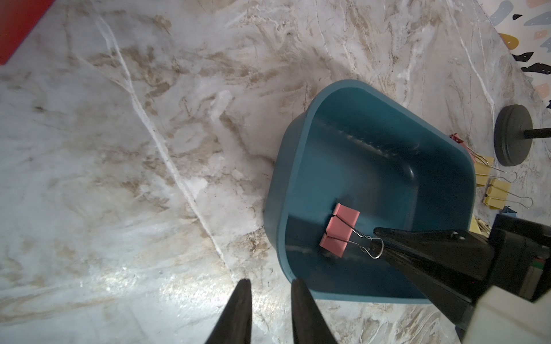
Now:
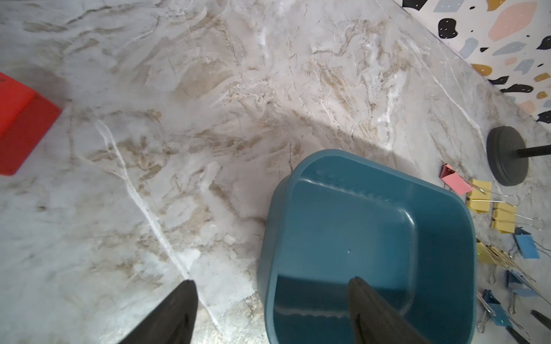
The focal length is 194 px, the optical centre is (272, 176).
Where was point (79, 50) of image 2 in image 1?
out of view
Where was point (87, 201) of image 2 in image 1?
[88, 110]
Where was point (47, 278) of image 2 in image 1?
[49, 184]
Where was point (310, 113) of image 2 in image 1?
[331, 55]
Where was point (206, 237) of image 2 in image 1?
[214, 168]
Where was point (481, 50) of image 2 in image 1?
[514, 17]
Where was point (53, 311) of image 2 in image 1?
[56, 218]
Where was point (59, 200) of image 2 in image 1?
[57, 104]
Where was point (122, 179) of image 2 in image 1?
[127, 92]
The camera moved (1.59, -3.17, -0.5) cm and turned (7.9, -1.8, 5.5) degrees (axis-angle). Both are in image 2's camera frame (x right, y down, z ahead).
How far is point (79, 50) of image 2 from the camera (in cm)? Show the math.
In image 1: out of view, so can't triangulate
Depth by eye ≈ 16.6 cm
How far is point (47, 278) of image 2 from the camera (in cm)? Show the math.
In image 1: (49, 184)
Lens distortion: small, but non-square pixels can throw off triangulation
Depth by eye ≈ 14.3 cm
